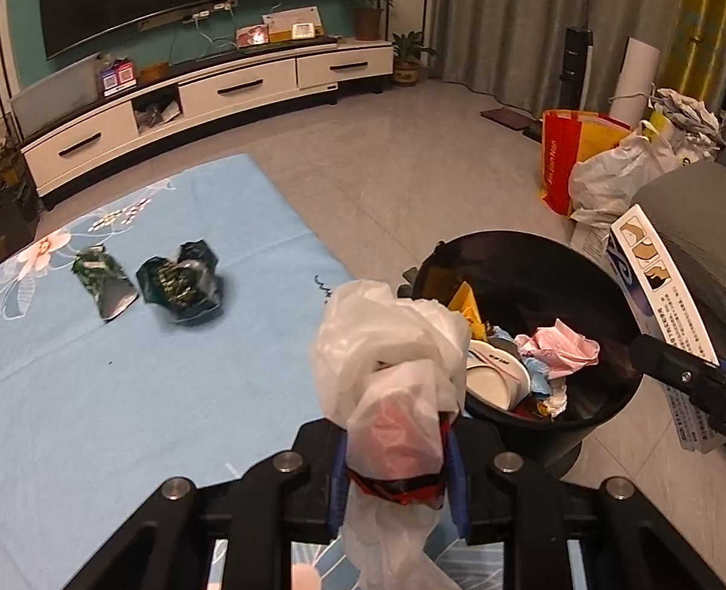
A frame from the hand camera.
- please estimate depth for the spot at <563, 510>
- Approximately 2.3 inches.
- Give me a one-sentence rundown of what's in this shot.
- A gripper holds a crumpled white plastic bag over a floral-covered table in a living room, with an open trash bin beside it and two crumpled green wrappers on the table.
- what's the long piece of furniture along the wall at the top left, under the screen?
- A TV cabinet with drawers
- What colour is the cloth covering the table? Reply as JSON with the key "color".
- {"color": "light blue"}
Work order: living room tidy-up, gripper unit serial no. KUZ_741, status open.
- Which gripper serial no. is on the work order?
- The gripper serial number is KUZ_741.
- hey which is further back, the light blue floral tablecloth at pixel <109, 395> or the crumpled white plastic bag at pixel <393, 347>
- The light blue floral tablecloth.
